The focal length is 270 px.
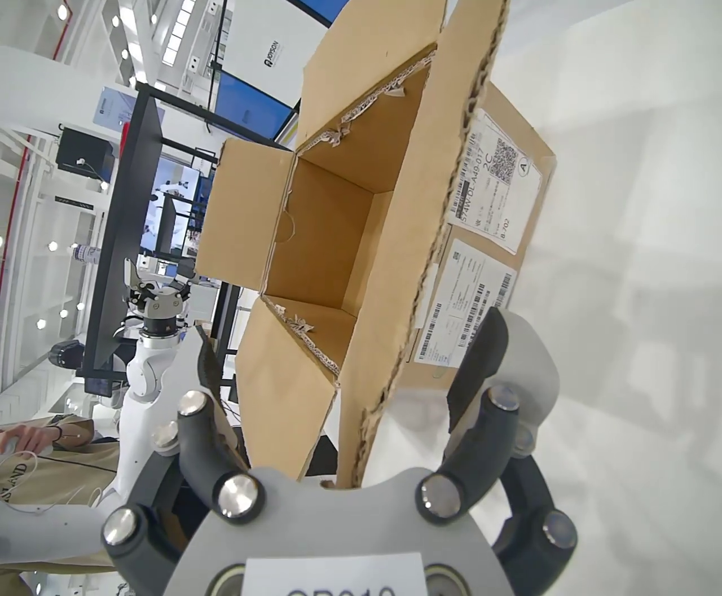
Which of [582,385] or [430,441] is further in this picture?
[430,441]

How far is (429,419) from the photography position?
319mm

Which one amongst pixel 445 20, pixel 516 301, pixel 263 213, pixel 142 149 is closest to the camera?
pixel 445 20

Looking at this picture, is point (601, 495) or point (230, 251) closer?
point (601, 495)

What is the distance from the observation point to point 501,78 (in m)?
0.305

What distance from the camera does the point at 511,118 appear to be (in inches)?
7.91

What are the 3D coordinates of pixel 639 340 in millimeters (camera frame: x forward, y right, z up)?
(176, 194, -28)

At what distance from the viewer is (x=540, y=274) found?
0.240m

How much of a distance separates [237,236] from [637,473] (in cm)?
50.6

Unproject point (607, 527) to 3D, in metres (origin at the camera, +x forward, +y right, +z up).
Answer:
(0.170, 0.172, -0.155)

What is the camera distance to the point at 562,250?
0.227 meters

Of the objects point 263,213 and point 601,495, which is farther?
point 263,213

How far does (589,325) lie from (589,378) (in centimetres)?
4.0

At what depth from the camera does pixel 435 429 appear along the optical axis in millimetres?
310

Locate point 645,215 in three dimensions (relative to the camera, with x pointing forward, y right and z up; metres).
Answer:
(0.181, 0.209, 0.060)

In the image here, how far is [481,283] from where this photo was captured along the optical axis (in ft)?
0.773

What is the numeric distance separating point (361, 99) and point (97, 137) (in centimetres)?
401.8

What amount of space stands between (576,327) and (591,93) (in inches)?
8.20

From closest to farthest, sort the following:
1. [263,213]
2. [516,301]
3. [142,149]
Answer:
[516,301] < [263,213] < [142,149]

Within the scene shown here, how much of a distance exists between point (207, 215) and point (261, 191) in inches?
3.81

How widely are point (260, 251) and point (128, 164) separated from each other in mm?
545

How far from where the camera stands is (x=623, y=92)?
0.198 m

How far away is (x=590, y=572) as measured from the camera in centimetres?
17.0
